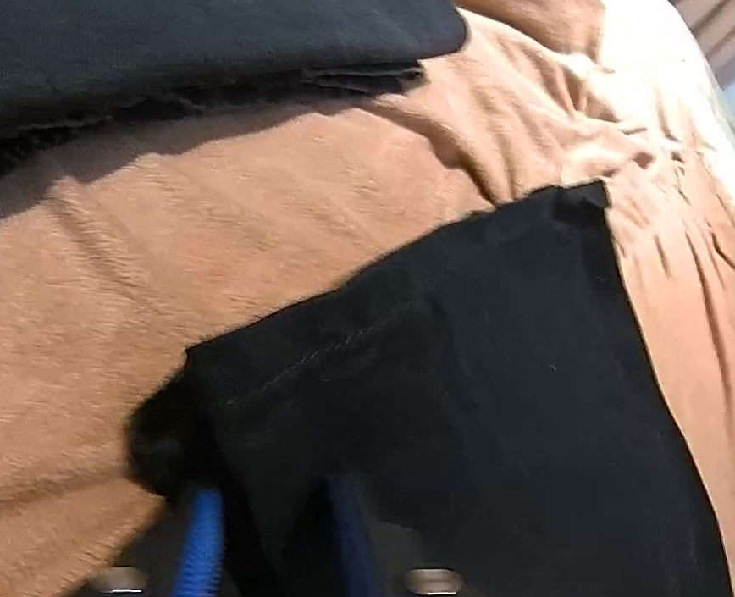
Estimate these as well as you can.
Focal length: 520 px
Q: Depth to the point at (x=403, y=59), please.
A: About 21.6 centimetres.
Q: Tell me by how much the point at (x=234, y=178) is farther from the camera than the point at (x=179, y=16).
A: That's about 3.5 centimetres.
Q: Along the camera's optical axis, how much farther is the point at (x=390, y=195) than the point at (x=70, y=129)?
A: Estimated 8.5 centimetres.
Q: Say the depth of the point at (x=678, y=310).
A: It's roughly 39.7 centimetres from the lens.
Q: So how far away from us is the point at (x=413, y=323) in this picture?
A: Roughly 16.0 centimetres from the viewpoint.
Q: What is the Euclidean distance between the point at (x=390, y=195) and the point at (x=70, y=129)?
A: It's about 12.5 centimetres.
